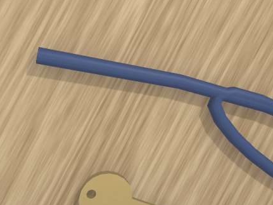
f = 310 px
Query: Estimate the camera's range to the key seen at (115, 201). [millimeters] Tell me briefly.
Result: Around 140 millimeters.
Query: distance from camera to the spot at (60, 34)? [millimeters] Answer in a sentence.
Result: Its depth is about 126 millimeters.
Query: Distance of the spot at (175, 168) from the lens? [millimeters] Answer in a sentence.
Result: I'd say 147 millimeters.
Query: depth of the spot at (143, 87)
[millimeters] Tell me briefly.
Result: Around 137 millimeters.
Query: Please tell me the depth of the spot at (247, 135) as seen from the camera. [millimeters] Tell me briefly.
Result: Around 152 millimeters.
